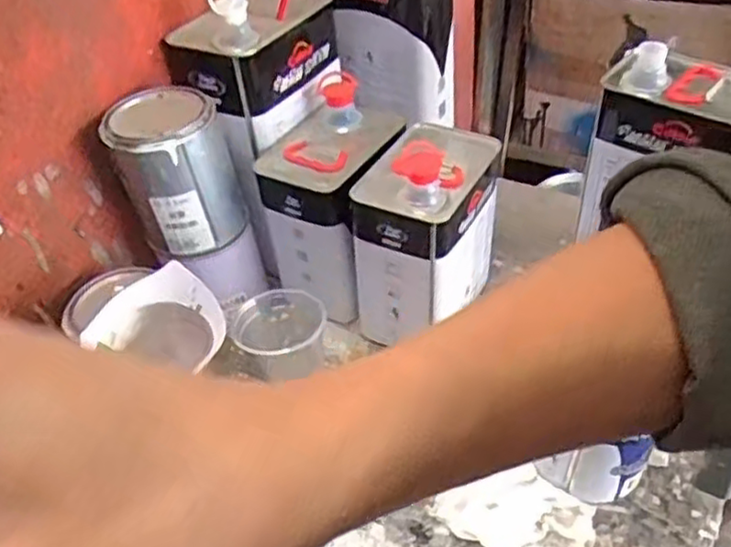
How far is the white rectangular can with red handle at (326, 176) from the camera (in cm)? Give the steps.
Edge pixels: (349, 74), (293, 288)
Actual size: about 25.4 cm
Size in the image = sqrt((349 - 293)^2 + (288 - 74)^2) = 221 px
Focal length: about 710 px
Depth = focal length * actual size / size in the image = 710 * 25.4 / 221 = 81.6 cm
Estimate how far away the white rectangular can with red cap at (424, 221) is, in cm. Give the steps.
Edge pixels: (417, 123), (396, 343)
Actual size: about 23.8 cm
Size in the image = sqrt((417 - 396)^2 + (343 - 123)^2) = 221 px
Depth = focal length * actual size / size in the image = 710 * 23.8 / 221 = 76.5 cm
